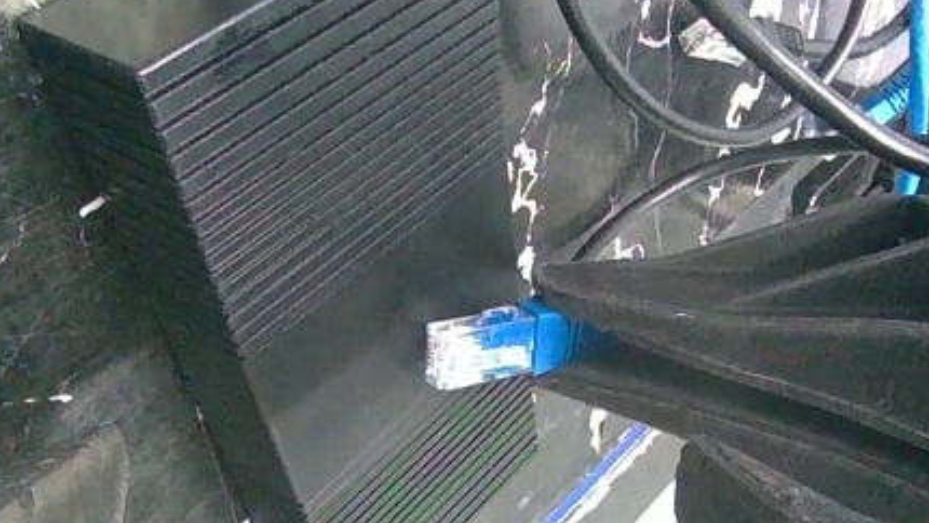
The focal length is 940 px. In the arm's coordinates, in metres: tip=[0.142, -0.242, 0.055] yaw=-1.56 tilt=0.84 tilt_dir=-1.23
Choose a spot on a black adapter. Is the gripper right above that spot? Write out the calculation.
Black adapter: pixel (271, 68)
Spot straight below the gripper: (312, 397)
Offset right in the picture: about -0.003 m
Offset up in the picture: about 0.058 m
Picture right, in the arm's axes = (cos(yaw), sin(yaw)) = (cos(-1.56), sin(-1.56)) = (0.011, -1.000)
Picture up, in the arm's axes = (-sin(yaw), cos(yaw)) = (1.000, 0.011)
Move = offset right * picture right + offset up * picture up = -0.003 * (0.011, -1.000) + 0.058 * (1.000, 0.011) = (0.058, 0.004) m
Goal = tip + move = (0.142, -0.242) + (0.058, 0.004) = (0.200, -0.238) m
Length of the move = sqrt(0.058^2 + 0.004^2) = 0.058 m
Lined up (within 0.02 m)? 0.058 >= 0.02, so no
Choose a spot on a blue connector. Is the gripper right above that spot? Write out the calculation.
Blue connector: pixel (519, 338)
Spot straight below the gripper: (312, 397)
Offset right in the picture: about 0.043 m
Offset up in the picture: about -0.004 m
Picture right, in the arm's axes = (cos(yaw), sin(yaw)) = (cos(-1.56), sin(-1.56)) = (0.011, -1.000)
Picture up, in the arm's axes = (-sin(yaw), cos(yaw)) = (1.000, 0.011)
Move = offset right * picture right + offset up * picture up = 0.043 * (0.011, -1.000) + (-0.004) * (1.000, 0.011) = (-0.004, -0.043) m
Goal = tip + move = (0.142, -0.242) + (-0.004, -0.043) = (0.138, -0.285) m
Length of the move = sqrt((-0.004)^2 + (-0.043)^2) = 0.043 m
Lined up (within 0.02 m)? 0.043 >= 0.02, so no
